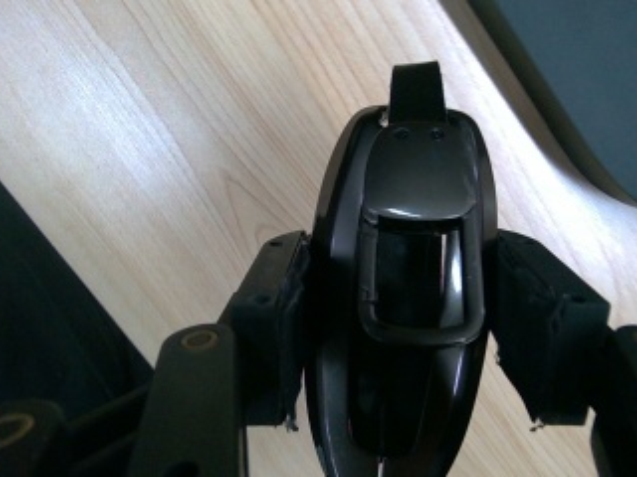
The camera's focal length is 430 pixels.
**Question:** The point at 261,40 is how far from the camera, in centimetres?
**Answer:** 19.9 cm

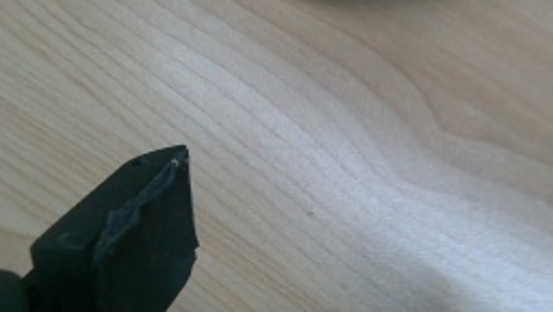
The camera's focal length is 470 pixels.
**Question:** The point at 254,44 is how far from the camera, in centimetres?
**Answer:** 18.8 cm

